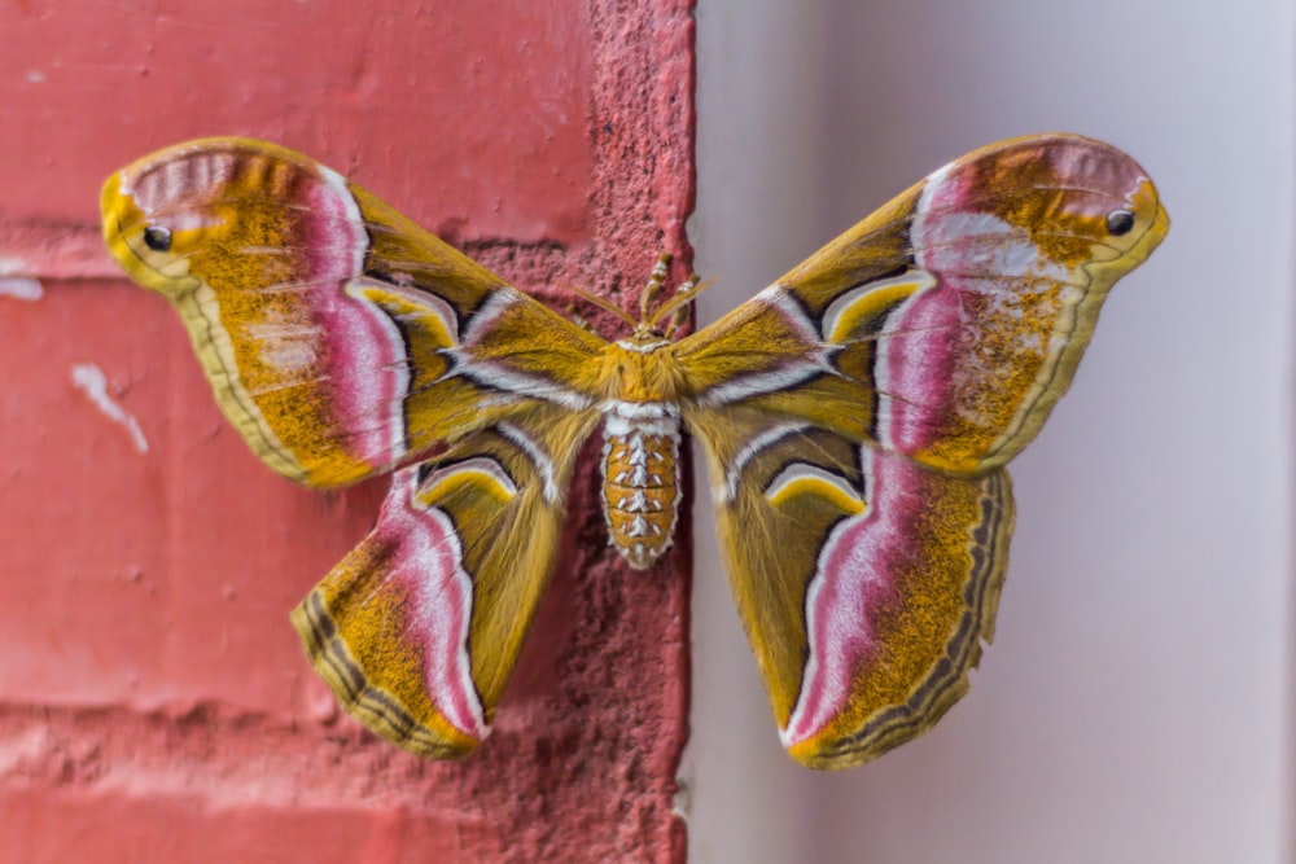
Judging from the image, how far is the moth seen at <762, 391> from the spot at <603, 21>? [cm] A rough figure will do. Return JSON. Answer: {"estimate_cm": 5}
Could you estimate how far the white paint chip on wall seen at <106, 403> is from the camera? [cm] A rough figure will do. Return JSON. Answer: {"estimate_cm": 15}
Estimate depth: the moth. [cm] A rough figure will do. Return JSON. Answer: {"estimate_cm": 14}
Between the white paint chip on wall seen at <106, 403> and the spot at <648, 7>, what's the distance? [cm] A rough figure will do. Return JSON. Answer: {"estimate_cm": 9}
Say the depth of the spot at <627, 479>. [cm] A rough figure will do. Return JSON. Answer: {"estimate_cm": 14}
